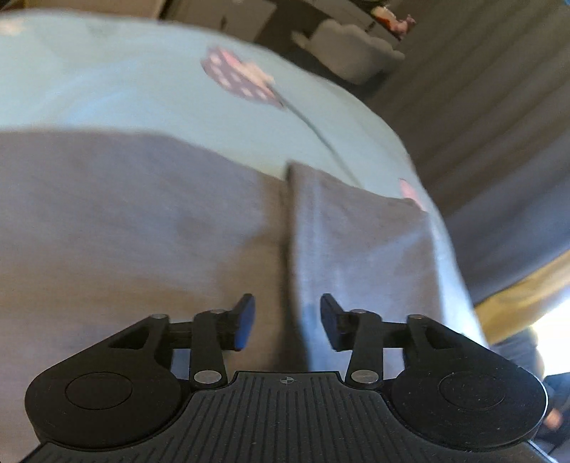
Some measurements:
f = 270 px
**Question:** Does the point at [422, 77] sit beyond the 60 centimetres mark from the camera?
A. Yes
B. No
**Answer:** A.

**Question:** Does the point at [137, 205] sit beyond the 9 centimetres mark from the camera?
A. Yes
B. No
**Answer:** A.

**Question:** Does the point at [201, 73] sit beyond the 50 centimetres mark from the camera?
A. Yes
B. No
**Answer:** B.

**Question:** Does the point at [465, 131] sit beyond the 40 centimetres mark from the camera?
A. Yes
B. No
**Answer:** A.

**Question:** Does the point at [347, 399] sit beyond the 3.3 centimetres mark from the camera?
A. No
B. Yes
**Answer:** B.

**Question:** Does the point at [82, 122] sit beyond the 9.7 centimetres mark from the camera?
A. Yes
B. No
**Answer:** A.

